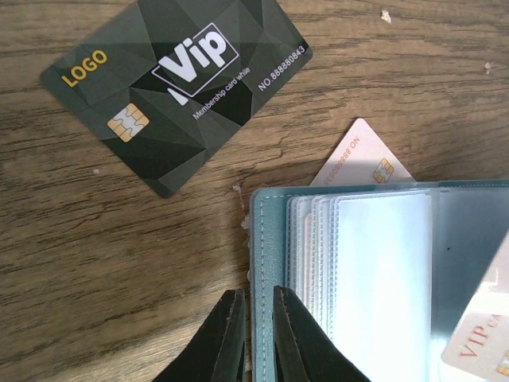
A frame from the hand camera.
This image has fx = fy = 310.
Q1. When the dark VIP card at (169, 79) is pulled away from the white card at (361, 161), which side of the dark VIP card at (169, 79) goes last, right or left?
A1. Right.

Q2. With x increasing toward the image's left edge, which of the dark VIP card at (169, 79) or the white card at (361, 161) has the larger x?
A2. The dark VIP card.

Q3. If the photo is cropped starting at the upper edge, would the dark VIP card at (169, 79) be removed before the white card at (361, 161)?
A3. Yes.

